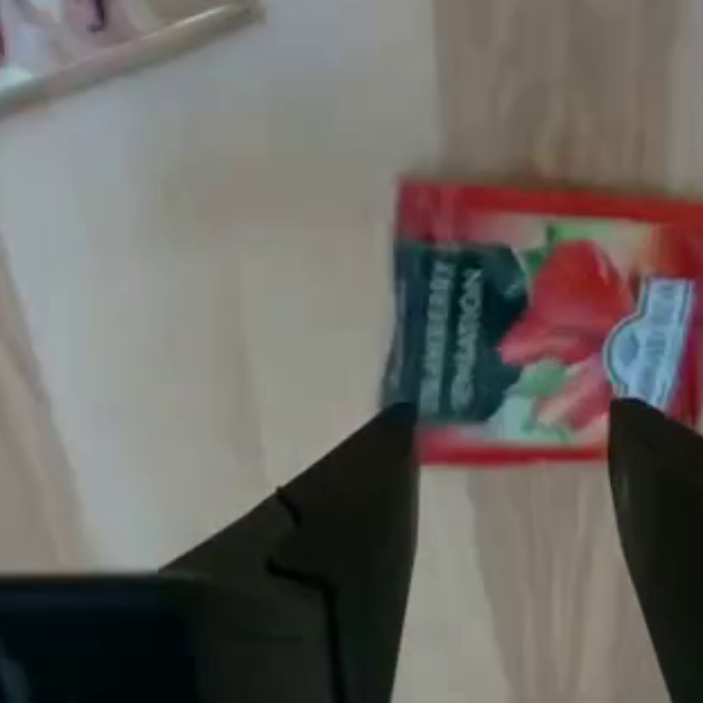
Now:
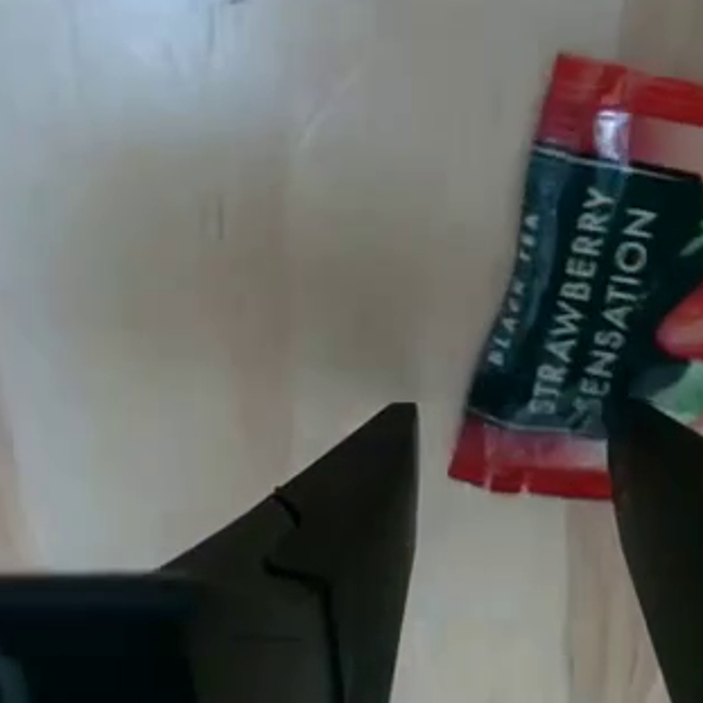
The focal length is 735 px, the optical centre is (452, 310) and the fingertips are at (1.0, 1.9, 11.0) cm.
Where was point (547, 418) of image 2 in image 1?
[433, 413]
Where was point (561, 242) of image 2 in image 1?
[422, 299]
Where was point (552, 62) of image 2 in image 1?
[399, 188]
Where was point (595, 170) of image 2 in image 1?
[437, 251]
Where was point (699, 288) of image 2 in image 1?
[520, 317]
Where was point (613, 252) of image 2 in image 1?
[458, 300]
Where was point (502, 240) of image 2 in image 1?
[384, 299]
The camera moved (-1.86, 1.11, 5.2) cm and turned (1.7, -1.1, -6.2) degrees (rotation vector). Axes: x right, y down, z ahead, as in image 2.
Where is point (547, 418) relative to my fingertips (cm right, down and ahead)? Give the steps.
In image 1: (433, 413)
Lens distortion: small
Corrected for the turn = (433, 413) rotated by (-1.7, 1.1, 6.2) degrees = (435, 433)
Disparity in x = 435 - 547 = -112 px
Pixels from centre = 435 - 452 = -17 px
Depth = (focal length × move right - pixels from centre × move ahead) / disparity = (735 × (-1.86) - (-17) × 5.2) / (-112) = (-1367.1 - (-88.4)) / (-112) = -1278.7 / (-112) = 11.4 cm
Right of the camera = (x - centre x) × depth / focal length = (547 - 452) × 11.4 / 735 = 1.5 cm
Down from the camera = (y - centre y) × depth / focal length = (418 - 310) × 11.4 / 735 = 1.7 cm
Offset = (right, down, depth) - fingertips = (1.5, 1.7, 11.4) - (1.0, 1.9, 11.0) = (0.5, -0.2, 0.4) cm
Would the fingertips close on that exact spot? maybe
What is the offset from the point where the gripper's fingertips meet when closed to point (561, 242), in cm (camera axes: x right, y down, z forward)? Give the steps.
In image 1: (422, 299)
Lens distortion: small
Corrected for the turn = (422, 299) rotated by (-1.7, 1.1, 6.2) degrees = (436, 318)
Disparity in x = 436 - 561 = -125 px
Pixels from centre = 436 - 452 = -16 px
Depth = (focal length × move right - pixels from centre × move ahead) / disparity = (735 × (-1.86) - (-16) × 5.2) / (-125) = (-1367.1 - (-83.2)) / (-125) = -1283.9 / (-125) = 10.3 cm
Right of the camera = (x - centre x) × depth / focal length = (561 - 452) × 10.3 / 735 = 1.5 cm
Down from the camera = (y - centre y) × depth / focal length = (242 - 310) × 10.3 / 735 = -1.0 cm
Offset = (right, down, depth) - fingertips = (1.5, -1.0, 10.3) - (1.0, 1.9, 11.0) = (0.5, -2.9, -0.7) cm
Would the fingertips close on that exact spot? no
